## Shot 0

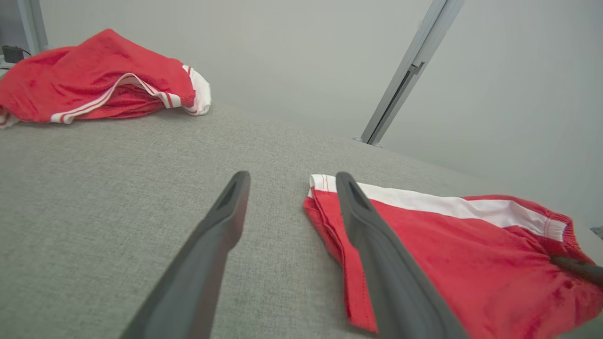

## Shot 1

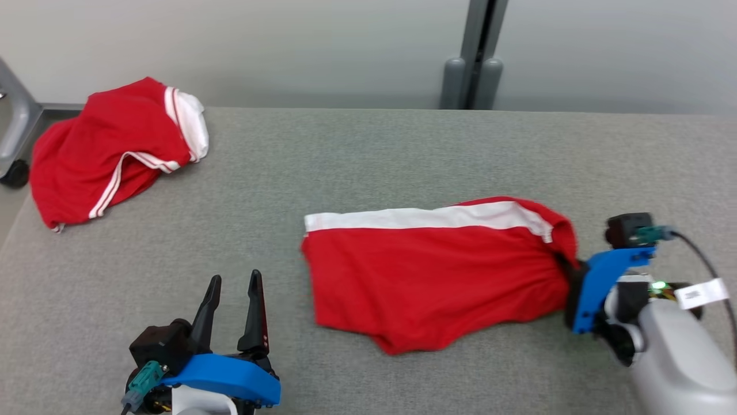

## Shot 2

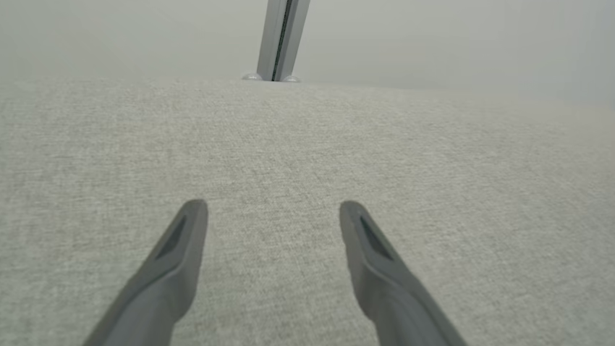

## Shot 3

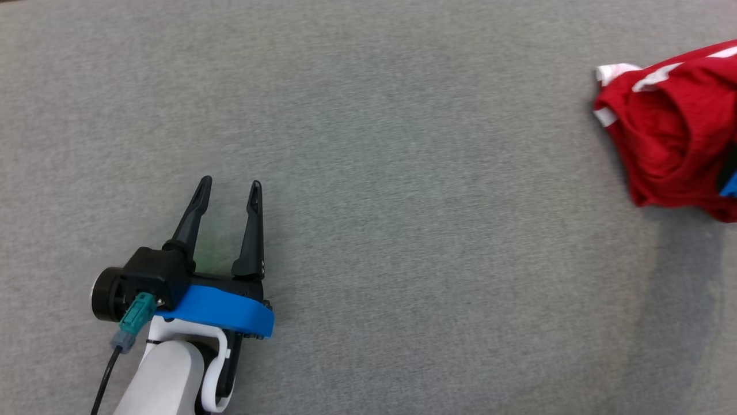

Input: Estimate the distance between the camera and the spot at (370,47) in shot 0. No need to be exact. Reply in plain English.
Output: About 58 centimetres from the camera.
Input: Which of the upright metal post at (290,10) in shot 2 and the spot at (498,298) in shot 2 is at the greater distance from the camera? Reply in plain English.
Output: the upright metal post at (290,10) in shot 2
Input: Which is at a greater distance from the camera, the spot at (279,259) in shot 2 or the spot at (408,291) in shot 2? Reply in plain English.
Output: That's the spot at (279,259) in shot 2.
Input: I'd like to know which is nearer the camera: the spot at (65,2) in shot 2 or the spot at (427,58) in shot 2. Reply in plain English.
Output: It's the spot at (65,2) in shot 2.
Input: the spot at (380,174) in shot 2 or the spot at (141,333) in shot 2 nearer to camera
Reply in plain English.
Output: The spot at (141,333) in shot 2 is closer.
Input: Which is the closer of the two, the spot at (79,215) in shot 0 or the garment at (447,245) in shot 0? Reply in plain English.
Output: The nearer one is the spot at (79,215) in shot 0.
